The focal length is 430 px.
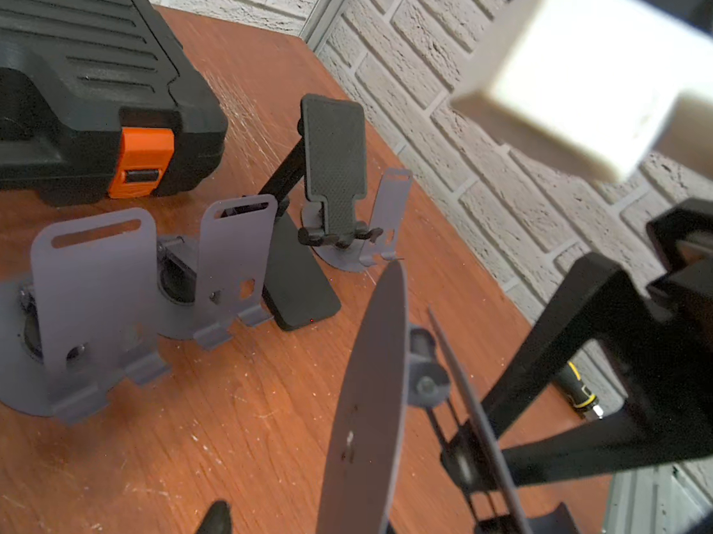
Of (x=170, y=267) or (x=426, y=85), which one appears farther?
(x=426, y=85)

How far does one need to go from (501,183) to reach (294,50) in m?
0.36

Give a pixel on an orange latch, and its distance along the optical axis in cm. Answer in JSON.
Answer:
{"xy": [144, 161], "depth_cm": 26.5}

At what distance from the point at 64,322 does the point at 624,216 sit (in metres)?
0.61

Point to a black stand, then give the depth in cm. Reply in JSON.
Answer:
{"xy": [323, 169], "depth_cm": 29.7}

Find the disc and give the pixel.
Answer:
(362, 435)

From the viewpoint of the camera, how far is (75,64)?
0.780 feet

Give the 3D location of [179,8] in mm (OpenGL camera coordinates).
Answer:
(-235, 319, -539)

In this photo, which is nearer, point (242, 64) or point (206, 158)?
point (206, 158)

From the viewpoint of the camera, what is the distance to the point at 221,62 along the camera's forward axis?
50.9 centimetres

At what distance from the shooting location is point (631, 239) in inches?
22.90

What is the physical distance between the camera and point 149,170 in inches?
10.77

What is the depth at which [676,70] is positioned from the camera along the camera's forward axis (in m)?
0.07

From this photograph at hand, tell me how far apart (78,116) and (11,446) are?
0.16 m

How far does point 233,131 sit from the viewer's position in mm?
434

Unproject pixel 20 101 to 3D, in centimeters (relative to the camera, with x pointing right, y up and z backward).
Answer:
(-19.1, 8.8, -21.9)

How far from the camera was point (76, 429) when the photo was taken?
204mm

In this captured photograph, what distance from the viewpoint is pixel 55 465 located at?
0.624 ft

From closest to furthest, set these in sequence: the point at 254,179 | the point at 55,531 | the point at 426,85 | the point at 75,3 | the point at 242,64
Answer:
the point at 55,531 < the point at 75,3 < the point at 254,179 < the point at 242,64 < the point at 426,85

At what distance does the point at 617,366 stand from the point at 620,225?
1.665 ft
